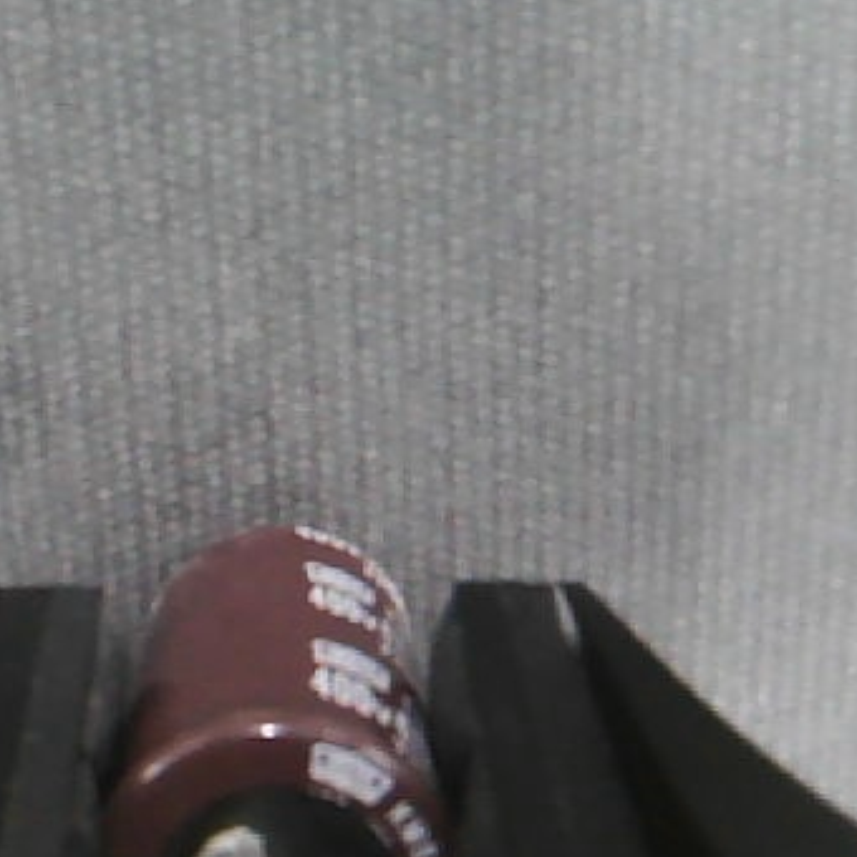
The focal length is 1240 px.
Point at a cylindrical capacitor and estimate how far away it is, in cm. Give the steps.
Position in the image: (278, 848)
Edges: (127, 756), (427, 756)
Size in the image = 427 - 127 = 300 px
Actual size: about 2.3 cm
Distance = focal length * actual size / size in the image = 1240 * 2.3 / 300 = 9.5 cm
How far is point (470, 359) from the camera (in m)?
0.14
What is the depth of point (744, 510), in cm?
14.1
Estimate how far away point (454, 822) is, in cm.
9.4
